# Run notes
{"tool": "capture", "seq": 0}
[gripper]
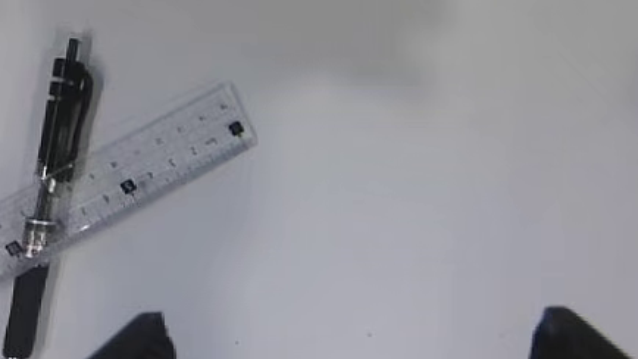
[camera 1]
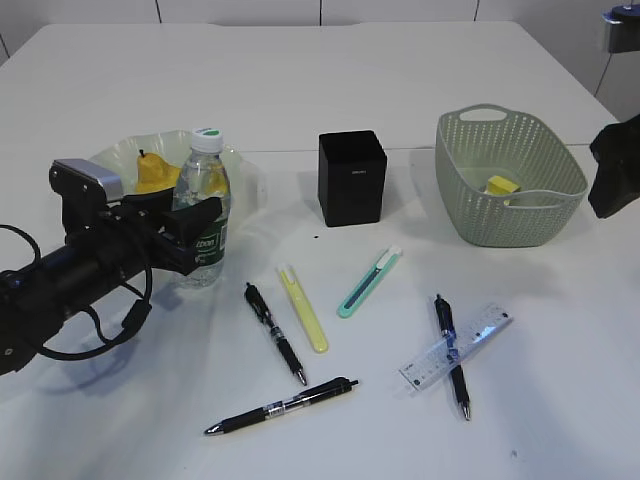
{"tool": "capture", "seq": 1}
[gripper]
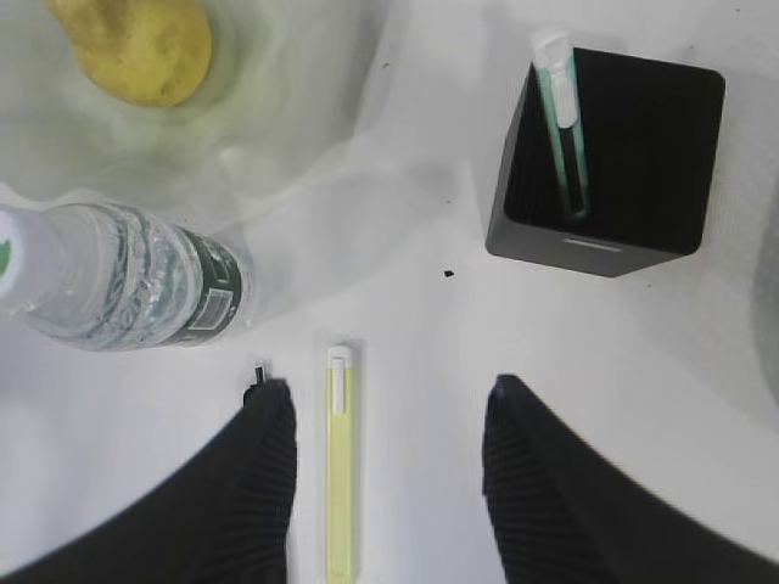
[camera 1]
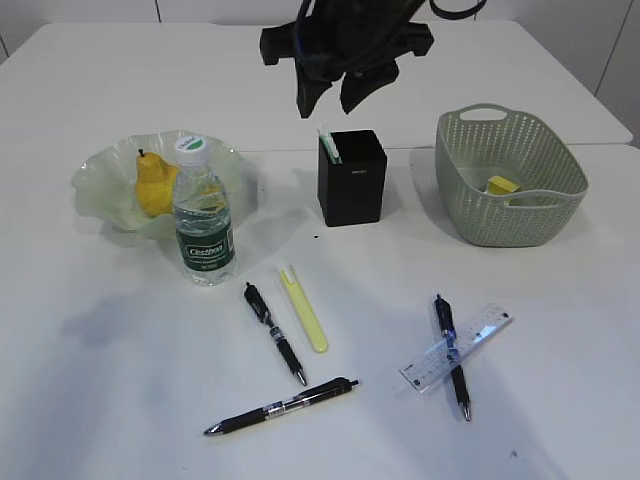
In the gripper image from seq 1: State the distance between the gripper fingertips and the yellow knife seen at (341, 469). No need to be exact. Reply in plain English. The distance separating the yellow knife seen at (341, 469) from the fingertips is 22cm.
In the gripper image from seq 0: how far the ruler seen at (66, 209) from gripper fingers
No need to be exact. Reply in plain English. The separation between the fingertips and the ruler seen at (66, 209) measures 21cm.
